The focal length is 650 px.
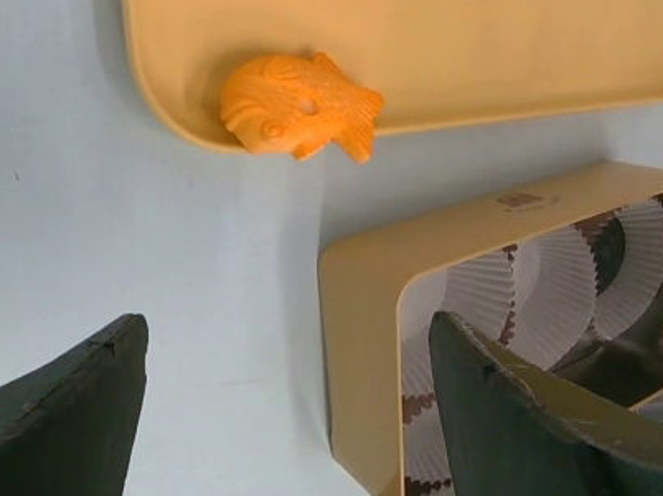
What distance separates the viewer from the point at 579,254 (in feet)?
1.00

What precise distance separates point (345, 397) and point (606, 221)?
147mm

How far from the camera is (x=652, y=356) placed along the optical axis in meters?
0.35

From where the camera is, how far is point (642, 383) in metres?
0.34

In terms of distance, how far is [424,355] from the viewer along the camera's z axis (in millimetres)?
280

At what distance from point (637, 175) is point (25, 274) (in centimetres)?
27.3

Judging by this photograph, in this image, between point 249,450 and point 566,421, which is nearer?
point 566,421

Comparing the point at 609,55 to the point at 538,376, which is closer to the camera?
the point at 538,376

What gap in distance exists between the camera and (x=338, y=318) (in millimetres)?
255

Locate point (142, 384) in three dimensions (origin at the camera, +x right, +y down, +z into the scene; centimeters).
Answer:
(-4.3, 3.1, 14.4)

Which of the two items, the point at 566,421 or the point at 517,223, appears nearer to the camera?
the point at 566,421

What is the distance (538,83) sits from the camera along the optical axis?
29.7cm

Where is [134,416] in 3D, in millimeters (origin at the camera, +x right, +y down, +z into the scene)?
(-43, 36, 137)

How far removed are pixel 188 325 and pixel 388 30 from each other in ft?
0.44

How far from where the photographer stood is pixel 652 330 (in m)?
0.35

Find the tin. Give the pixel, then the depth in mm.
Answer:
[363, 345], 245 mm

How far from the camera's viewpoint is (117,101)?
0.652 ft

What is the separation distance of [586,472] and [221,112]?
0.16 meters
